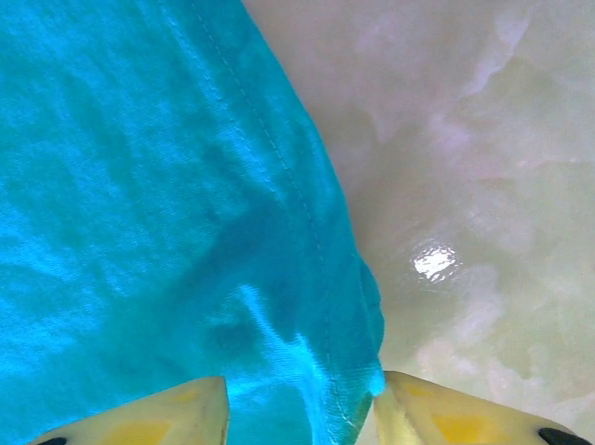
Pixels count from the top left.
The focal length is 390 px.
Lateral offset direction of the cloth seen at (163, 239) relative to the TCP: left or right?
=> left
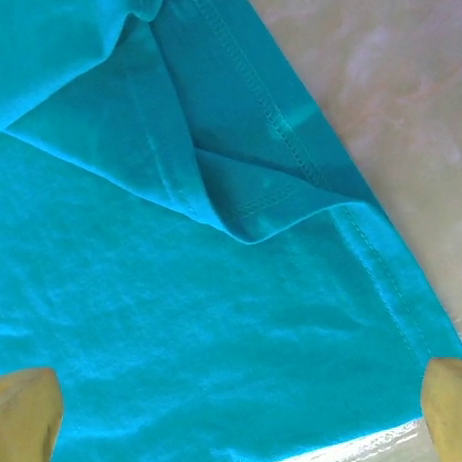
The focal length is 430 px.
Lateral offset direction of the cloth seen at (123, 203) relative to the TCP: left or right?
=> left
